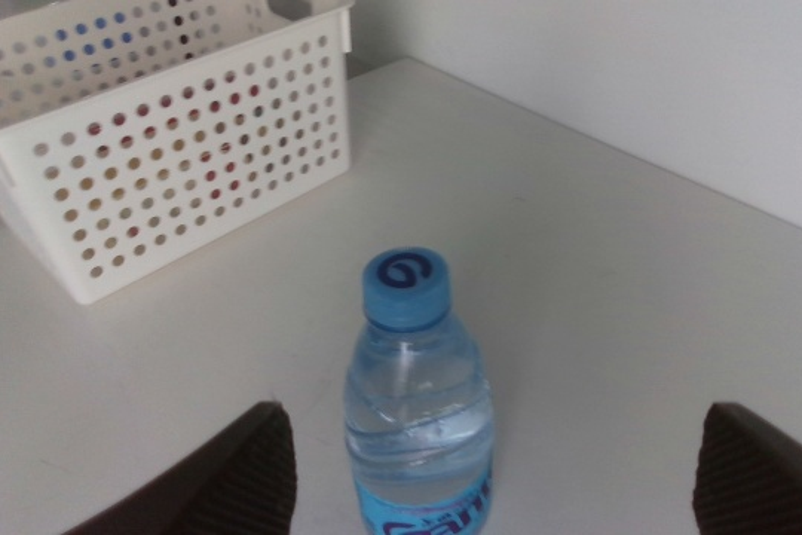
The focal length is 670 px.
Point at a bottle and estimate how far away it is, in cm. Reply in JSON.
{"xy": [418, 401], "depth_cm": 24.9}
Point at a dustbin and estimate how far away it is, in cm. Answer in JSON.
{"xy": [167, 135], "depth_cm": 44.7}
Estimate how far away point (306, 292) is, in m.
0.483
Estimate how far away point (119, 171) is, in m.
0.435
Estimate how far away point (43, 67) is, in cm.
53.1
